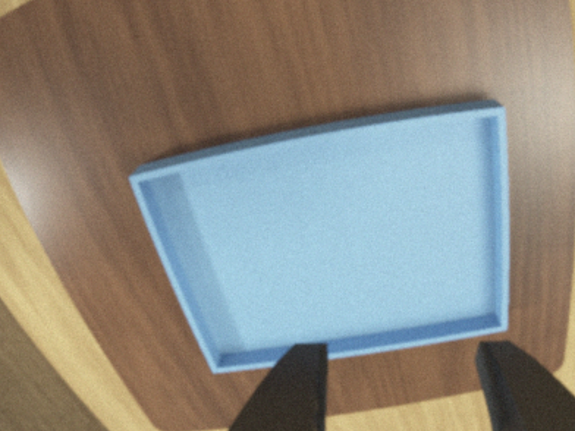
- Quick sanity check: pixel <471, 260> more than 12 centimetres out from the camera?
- yes
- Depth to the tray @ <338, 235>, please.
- 24.6 centimetres
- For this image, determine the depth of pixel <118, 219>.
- 25.6 centimetres
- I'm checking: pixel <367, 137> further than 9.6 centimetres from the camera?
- yes
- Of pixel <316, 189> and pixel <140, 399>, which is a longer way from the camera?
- pixel <140, 399>
